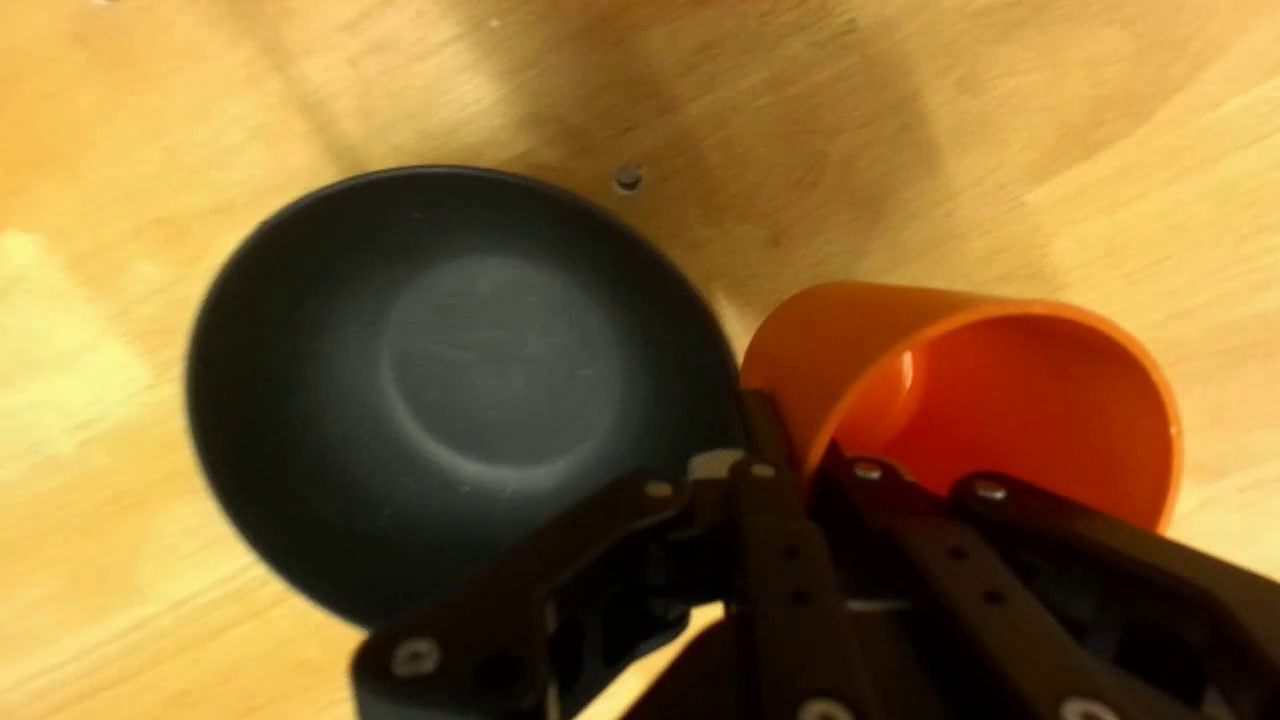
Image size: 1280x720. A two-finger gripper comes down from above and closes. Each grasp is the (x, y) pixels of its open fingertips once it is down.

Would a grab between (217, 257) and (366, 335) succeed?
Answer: Yes

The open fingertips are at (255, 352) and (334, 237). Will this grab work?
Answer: No

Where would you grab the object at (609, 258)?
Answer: [[268, 155], [378, 348]]

